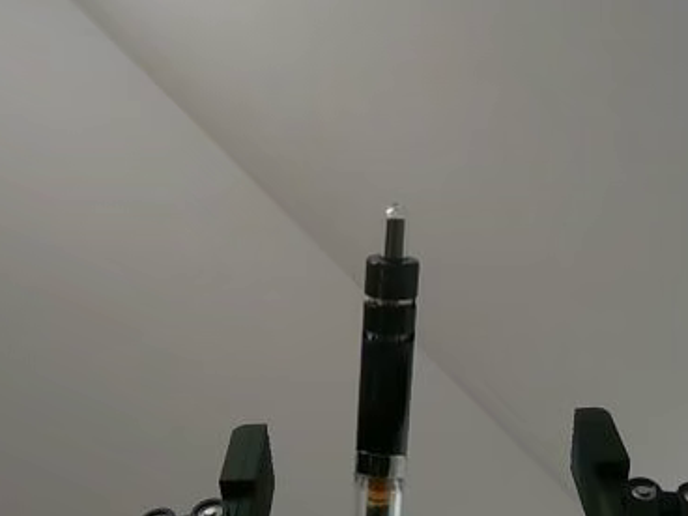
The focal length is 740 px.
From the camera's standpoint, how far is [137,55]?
35.81 inches

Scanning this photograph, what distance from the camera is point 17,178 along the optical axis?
854 millimetres

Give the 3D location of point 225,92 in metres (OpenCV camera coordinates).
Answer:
(-0.121, -0.171, 0.762)

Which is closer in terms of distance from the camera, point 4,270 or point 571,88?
point 571,88

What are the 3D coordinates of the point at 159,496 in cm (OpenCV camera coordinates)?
(-18.7, 24.4, 78.5)

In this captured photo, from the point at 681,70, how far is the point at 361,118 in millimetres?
296

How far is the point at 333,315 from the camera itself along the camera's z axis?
89.3cm

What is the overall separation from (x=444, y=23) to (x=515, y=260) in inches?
7.97

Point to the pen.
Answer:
(380,417)

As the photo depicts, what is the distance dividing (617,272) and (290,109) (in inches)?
13.32

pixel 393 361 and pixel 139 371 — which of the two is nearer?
pixel 393 361

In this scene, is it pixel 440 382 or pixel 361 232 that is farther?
pixel 440 382

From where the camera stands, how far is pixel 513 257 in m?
0.54

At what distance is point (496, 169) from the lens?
1.539 feet

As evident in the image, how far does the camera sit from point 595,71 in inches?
13.49

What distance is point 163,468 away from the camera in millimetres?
795

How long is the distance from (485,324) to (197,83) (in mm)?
408

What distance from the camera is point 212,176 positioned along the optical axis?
91.1cm
